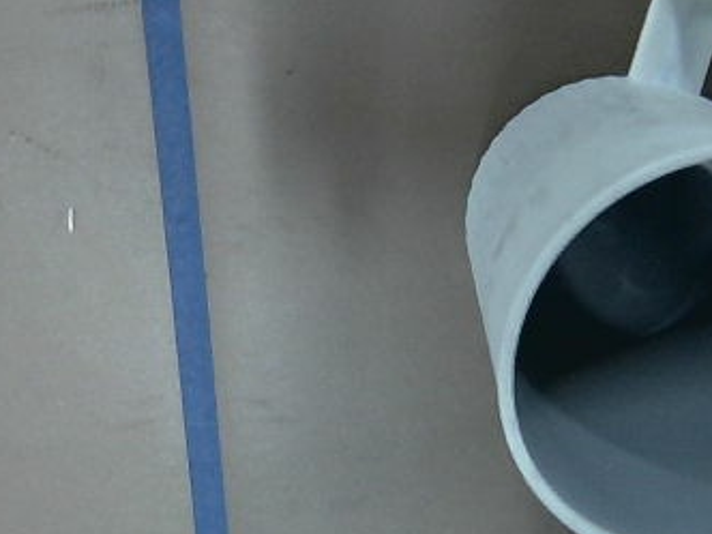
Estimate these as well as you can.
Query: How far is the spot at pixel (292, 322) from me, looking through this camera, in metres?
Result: 0.281 m, roughly.
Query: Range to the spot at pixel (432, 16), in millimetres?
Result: 250 mm from the camera.
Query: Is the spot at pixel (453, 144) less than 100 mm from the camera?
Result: No
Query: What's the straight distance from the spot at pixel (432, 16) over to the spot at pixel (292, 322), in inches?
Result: It's about 3.6 in.
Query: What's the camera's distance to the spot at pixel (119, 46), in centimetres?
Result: I'd say 25.4 cm.
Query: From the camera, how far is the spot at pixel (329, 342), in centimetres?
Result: 28.3 cm or so.
